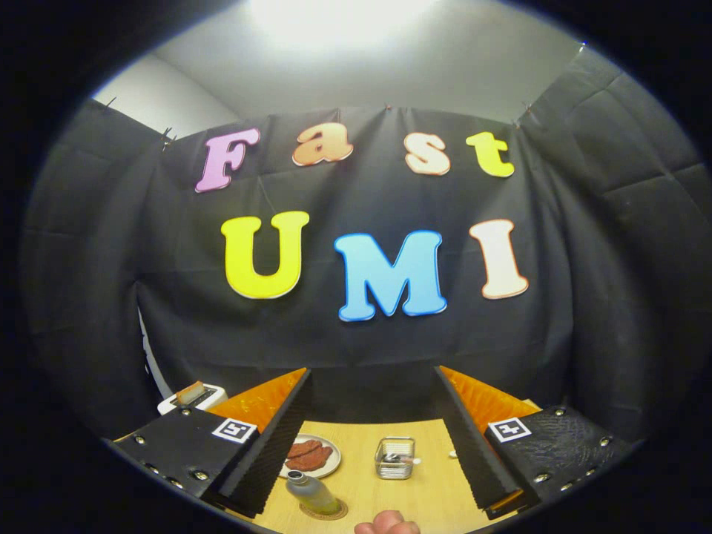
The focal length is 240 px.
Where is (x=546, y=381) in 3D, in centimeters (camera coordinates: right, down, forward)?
(67.3, 46.9, 57.3)

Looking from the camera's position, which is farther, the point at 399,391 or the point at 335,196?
the point at 335,196

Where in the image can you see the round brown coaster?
[325,512]

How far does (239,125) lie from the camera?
0.823 m

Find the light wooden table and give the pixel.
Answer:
(415,498)

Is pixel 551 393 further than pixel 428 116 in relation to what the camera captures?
No

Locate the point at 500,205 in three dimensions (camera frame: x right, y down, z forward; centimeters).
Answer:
(49.7, -25.3, 71.8)

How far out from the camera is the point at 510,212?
2.328ft

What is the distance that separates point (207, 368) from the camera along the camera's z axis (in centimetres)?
68.2

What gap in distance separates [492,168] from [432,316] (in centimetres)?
67.3

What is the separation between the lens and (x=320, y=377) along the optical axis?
2.179 ft

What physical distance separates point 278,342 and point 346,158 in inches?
28.60

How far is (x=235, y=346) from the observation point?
69.1cm

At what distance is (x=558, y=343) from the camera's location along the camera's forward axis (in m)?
0.572

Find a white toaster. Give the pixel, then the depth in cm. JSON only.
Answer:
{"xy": [193, 397], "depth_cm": 40.3}

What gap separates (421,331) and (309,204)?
1.853 feet

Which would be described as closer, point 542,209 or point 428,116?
point 542,209

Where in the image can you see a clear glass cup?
(394, 457)

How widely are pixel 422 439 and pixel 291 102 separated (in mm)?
1570

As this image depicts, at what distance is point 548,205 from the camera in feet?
2.211

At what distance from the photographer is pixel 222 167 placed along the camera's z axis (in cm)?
78.8
